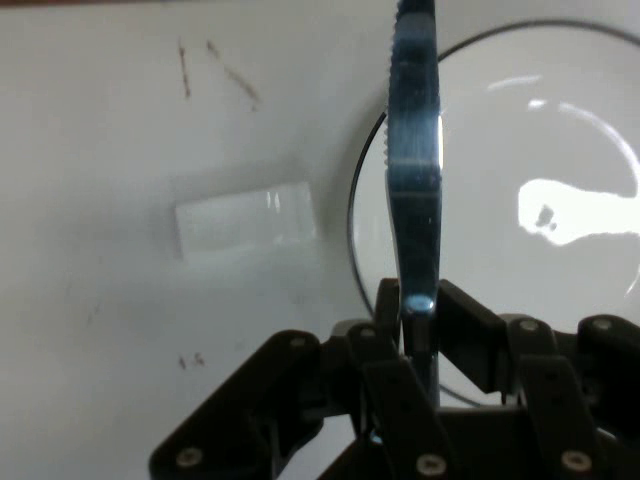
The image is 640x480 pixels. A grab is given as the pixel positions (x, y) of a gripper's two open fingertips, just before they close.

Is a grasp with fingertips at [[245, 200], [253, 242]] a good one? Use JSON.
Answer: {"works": false, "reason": "too_narrow"}

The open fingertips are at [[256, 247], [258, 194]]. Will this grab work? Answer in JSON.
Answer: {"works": false, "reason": "finger_hits_object"}

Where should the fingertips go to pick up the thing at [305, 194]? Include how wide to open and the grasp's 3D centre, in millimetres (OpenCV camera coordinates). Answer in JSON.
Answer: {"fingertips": [[240, 172], [259, 270]], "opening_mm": 53, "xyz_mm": [-37, -9, 317]}

